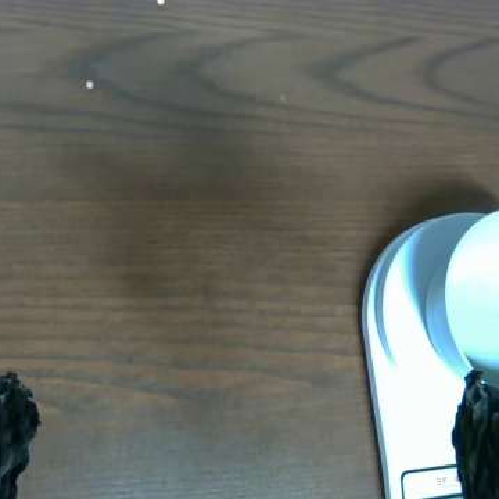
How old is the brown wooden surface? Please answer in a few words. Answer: The photo cannot show that.
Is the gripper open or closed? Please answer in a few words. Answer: The gripper is open.
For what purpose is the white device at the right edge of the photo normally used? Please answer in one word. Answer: Weighing
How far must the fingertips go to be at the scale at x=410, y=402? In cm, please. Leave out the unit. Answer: 22.1
